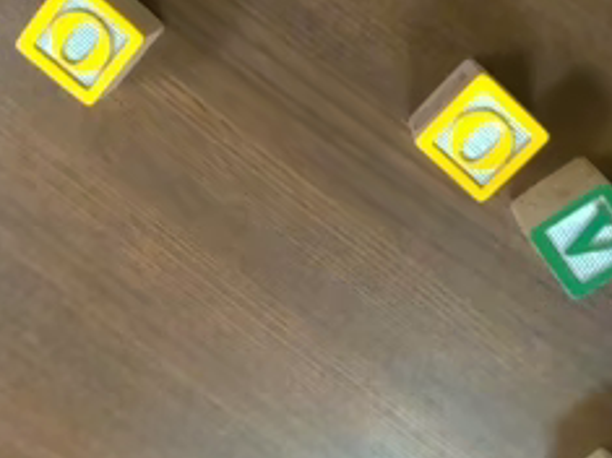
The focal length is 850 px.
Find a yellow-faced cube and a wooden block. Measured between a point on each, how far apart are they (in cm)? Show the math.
Yellow-faced cube: at (92, 29), depth ~ 26.1 cm
Wooden block: at (480, 134), depth ~ 26.2 cm
Difference across the image ~ 12.4 cm
Depth difference = 26.2 - 26.1 = 0.1 cm
Distance = sqrt(difference across the image**2 + depth difference**2) = sqrt(12.4**2 + 0.1**2) = 12.4 cm
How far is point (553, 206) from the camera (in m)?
0.27
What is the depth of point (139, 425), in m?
0.34
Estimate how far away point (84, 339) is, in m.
0.33
